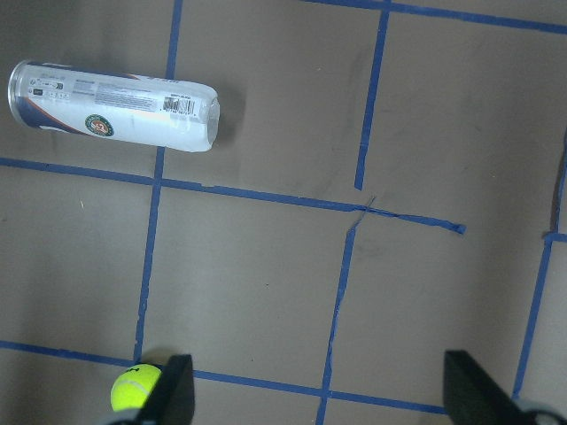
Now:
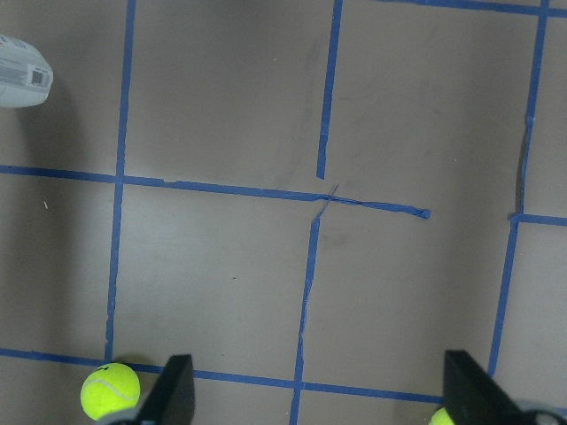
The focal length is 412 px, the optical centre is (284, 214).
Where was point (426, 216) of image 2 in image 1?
[461, 231]
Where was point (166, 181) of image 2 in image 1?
[204, 185]
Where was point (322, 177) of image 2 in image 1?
[359, 188]
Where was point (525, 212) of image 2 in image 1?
[560, 231]
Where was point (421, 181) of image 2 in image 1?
[458, 197]
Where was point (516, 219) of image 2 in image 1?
[551, 237]
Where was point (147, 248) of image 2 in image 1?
[182, 251]
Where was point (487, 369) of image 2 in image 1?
[514, 385]
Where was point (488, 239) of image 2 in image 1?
[522, 256]
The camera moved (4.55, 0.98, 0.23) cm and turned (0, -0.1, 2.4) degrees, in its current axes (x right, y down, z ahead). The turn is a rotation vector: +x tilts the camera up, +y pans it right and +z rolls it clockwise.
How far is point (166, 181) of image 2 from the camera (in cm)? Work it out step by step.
Same point in image 1: (204, 185)
Lens distortion: small
Without the rotation = (204, 185) rotated by (0, 0.1, -2.4) degrees = (204, 188)
Disparity in x = 204 - 166 = 38 px
Pixels from centre = 204 - 284 = -80 px
Depth = (focal length · move right - pixels from centre · move ahead) / disparity = (412 · 4.55 - (-80) · 0.23) / 38 = (1874.6 - (-18.4)) / 38 = 1893 / 38 = 49.8 cm
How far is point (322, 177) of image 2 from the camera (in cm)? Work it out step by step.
Same point in image 1: (359, 188)
Lens distortion: small
Without the rotation = (359, 188) rotated by (0, 0.1, -2.4) degrees = (359, 185)
Disparity in x = 359 - 322 = 37 px
Pixels from centre = 359 - 284 = 75 px
Depth = (focal length · move right - pixels from centre · move ahead) / disparity = (412 · 4.55 - 75 · 0.23) / 37 = (1874.6 - 17.25) / 37 = 1857.35 / 37 = 50.2 cm
